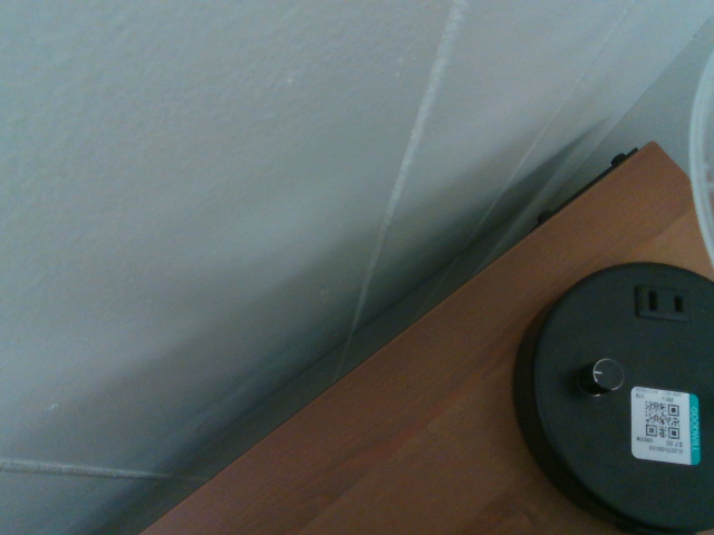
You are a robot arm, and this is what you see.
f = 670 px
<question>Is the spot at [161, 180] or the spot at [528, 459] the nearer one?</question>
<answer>The spot at [161, 180]</answer>
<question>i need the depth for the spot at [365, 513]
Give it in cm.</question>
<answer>30.5 cm</answer>
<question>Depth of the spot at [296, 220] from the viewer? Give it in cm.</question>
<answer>22.2 cm</answer>
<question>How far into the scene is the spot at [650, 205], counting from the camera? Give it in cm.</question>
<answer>37.2 cm</answer>
